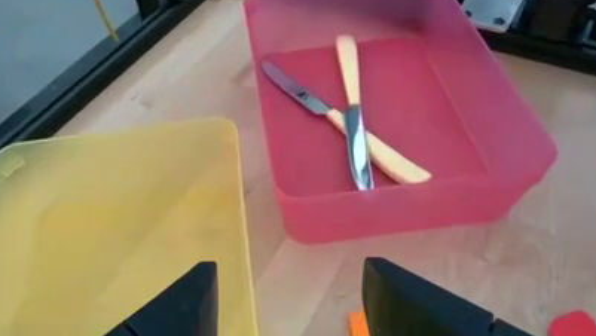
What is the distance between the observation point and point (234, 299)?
13.10 inches

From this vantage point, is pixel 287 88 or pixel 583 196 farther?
pixel 287 88

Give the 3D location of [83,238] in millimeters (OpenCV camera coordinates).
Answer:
(-172, 56, 366)

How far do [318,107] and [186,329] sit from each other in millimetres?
391

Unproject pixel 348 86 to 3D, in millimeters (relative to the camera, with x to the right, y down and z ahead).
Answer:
(46, -76, 469)

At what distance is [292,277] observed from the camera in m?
0.34

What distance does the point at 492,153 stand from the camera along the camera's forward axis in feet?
1.33

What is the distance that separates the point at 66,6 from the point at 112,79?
7.156 ft

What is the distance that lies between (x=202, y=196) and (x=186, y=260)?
0.06 metres

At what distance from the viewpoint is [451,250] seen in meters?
0.36

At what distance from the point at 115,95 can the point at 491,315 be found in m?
0.47

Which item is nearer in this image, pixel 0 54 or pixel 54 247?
pixel 54 247

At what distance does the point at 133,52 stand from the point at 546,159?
40.5 cm

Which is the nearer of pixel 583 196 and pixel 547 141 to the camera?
pixel 547 141

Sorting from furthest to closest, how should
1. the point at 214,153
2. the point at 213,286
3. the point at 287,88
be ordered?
the point at 287,88, the point at 214,153, the point at 213,286

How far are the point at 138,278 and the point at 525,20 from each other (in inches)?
17.36

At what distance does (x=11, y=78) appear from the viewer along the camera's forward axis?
1.96 metres

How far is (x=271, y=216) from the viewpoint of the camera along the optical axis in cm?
38.1

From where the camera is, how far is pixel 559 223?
1.244 feet

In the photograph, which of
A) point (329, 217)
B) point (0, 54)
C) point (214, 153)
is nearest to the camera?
point (329, 217)

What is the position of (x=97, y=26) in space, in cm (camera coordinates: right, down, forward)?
(-94.7, -67.0, 220.1)

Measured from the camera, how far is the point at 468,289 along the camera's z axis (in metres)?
0.34

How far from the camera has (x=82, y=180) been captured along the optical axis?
14.77 inches
